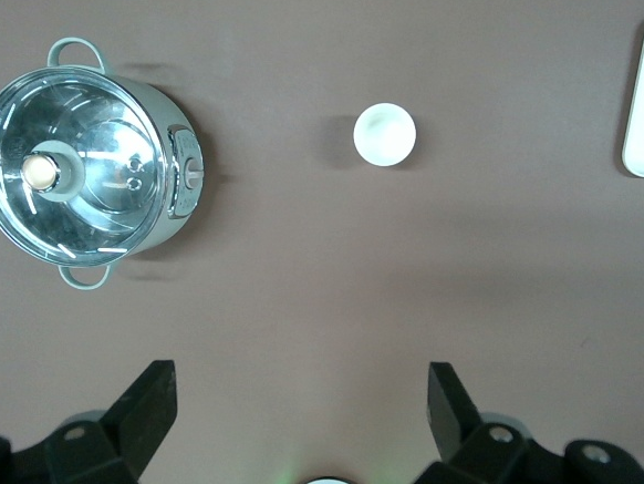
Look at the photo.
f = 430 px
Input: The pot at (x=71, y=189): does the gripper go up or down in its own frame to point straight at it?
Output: up
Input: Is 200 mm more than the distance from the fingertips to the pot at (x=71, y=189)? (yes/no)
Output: no
